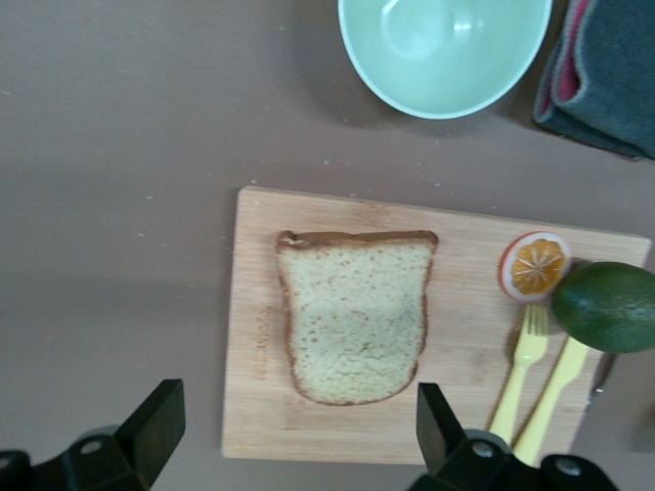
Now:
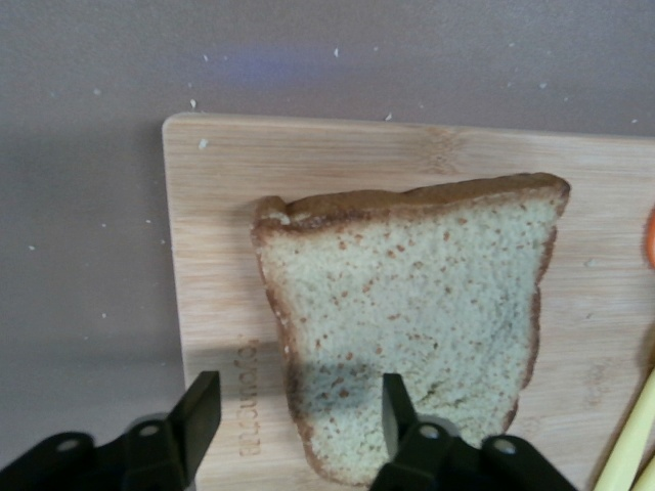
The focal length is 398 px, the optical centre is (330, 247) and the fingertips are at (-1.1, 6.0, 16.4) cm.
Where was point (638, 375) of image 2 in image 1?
[507, 364]
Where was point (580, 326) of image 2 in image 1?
[464, 325]
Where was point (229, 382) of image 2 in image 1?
[252, 330]
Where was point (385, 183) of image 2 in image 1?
[345, 229]
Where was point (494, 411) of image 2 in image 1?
[402, 366]
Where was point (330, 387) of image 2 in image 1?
[306, 335]
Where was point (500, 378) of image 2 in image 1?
[405, 345]
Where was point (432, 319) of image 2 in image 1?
[364, 303]
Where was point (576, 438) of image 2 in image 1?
[469, 404]
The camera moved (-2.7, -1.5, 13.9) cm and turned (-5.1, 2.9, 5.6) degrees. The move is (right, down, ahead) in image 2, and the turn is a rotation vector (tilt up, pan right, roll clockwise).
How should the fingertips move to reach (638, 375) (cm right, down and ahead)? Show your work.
Match in image 1: (507, 364)
Lens distortion: small
Corrected for the turn = (507, 364) rotated by (5.1, -2.9, -5.6) degrees = (489, 308)
Parallax in x = 489 - 638 = -149 px
Pixels from centre = 489 - 330 = 159 px
Depth = (focal length * move right - pixels from centre * move ahead) / parallax = (398 * (-2.7) - 159 * 13.9) / (-149) = (-1074.6 - 2210.1) / (-149) = -3284.7 / (-149) = 22.0 cm
Right of the camera ≈ 17.3 cm
Down from the camera ≈ 7.2 cm
Offset = (right, down, depth) - fingertips = (17.3, 7.2, 22.0) - (-1.1, 6.0, 16.4) = (18.4, 1.2, 5.6) cm
Would closing now pinch that exact spot? no
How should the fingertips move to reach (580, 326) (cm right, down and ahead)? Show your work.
Match in image 1: (464, 325)
Lens distortion: small
Corrected for the turn = (464, 325) rotated by (5.1, -2.9, -5.6) degrees = (446, 276)
Parallax in x = 446 - 580 = -134 px
Pixels from centre = 446 - 330 = 116 px
Depth = (focal length * move right - pixels from centre * move ahead) / parallax = (398 * (-2.7) - 116 * 13.9) / (-134) = (-1074.6 - 1612.4) / (-134) = -2687 / (-134) = 20.1 cm
Right of the camera ≈ 12.9 cm
Down from the camera ≈ 4.1 cm
Offset = (right, down, depth) - fingertips = (12.9, 4.1, 20.1) - (-1.1, 6.0, 16.4) = (14.0, -1.9, 3.7) cm
Would closing now pinch that exact spot? no
